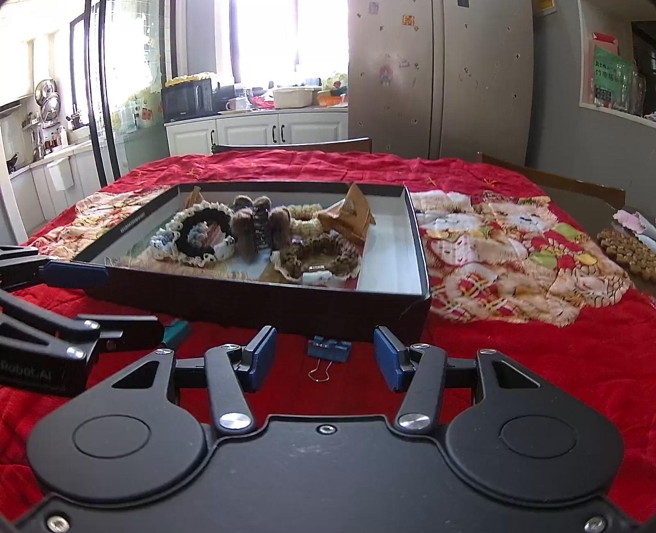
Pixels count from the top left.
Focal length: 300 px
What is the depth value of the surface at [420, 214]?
I'd say 371 millimeters.
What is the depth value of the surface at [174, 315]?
I'd say 220 millimeters.
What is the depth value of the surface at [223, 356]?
I'd say 85 millimeters.
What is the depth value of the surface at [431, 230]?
I'd say 334 millimeters.
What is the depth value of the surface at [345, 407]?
I'd say 157 millimeters.
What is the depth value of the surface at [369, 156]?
I'd say 608 millimeters.
